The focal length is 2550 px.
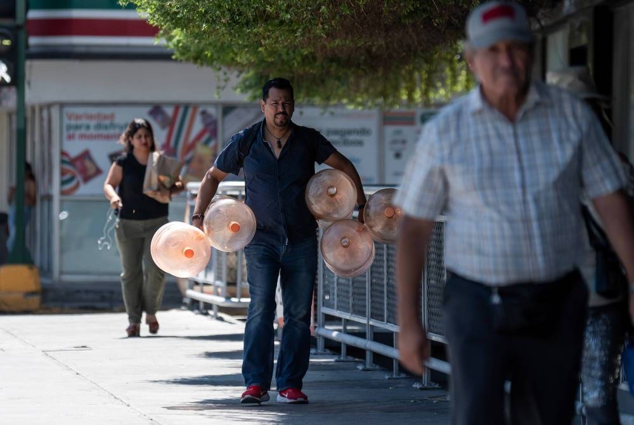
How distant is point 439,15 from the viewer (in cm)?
1942

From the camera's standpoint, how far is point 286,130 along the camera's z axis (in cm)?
1587

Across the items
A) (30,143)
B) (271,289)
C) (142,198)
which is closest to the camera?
(271,289)

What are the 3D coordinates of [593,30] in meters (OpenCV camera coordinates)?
(2.75, -1.81, 25.36)

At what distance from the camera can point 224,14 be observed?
61.7 ft

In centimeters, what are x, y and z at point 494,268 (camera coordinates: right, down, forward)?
(56, 17, 800)

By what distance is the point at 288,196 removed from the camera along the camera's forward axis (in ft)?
51.6

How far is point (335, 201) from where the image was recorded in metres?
16.1

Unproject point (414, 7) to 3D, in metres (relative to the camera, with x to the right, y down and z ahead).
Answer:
(0.73, -1.52, 18.95)

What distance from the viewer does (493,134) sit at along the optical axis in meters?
8.14

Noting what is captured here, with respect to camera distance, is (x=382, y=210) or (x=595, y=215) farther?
(x=382, y=210)

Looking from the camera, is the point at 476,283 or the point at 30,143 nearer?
the point at 476,283

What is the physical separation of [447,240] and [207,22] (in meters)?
10.6

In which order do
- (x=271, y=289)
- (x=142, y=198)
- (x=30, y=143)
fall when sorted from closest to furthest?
(x=271, y=289), (x=142, y=198), (x=30, y=143)

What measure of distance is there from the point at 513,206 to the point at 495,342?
433mm

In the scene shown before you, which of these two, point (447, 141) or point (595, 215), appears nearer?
point (447, 141)

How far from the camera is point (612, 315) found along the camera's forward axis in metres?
11.4

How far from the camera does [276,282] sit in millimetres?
15734

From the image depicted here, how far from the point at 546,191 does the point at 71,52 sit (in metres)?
28.5

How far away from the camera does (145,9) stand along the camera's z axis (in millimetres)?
21594

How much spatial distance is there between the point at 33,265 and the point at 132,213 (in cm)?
748

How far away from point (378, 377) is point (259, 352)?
338cm

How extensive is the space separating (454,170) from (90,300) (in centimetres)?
2678
